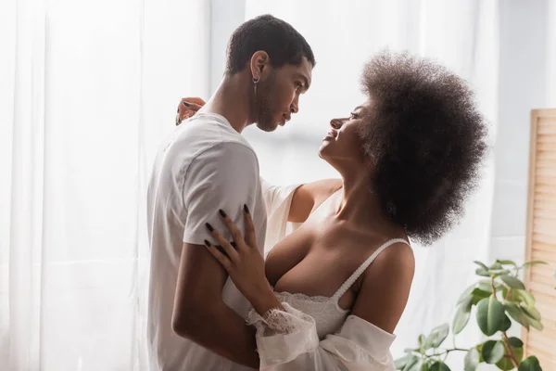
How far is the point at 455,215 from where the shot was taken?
1877mm

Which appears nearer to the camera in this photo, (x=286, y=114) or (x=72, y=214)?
(x=286, y=114)

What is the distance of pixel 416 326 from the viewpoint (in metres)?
2.96

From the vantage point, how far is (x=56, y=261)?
227 cm

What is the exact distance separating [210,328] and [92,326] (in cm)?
121

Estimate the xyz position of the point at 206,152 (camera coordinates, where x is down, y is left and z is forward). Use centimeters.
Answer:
(-7, 15, 129)

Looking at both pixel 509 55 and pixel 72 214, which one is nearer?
pixel 72 214

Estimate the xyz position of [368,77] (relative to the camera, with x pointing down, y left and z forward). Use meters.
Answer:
(-0.32, -0.27, 1.85)

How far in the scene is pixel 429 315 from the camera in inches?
117

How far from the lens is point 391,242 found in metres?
1.69

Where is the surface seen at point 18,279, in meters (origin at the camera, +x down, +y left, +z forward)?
(0.32, 0.89, 2.16)

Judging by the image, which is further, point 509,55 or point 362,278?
point 509,55

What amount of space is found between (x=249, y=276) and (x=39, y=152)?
3.96 ft

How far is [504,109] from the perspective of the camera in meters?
3.22

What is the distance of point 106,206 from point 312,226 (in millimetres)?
894

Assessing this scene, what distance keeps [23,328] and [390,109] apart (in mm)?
1458

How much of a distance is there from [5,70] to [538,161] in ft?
7.08

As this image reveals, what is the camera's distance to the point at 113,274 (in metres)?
2.36

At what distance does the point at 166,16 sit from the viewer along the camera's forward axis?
238cm

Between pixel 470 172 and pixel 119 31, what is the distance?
134cm

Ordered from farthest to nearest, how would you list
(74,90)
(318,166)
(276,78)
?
(318,166)
(74,90)
(276,78)

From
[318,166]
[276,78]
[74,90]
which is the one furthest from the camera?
[318,166]

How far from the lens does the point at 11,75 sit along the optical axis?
2158 mm
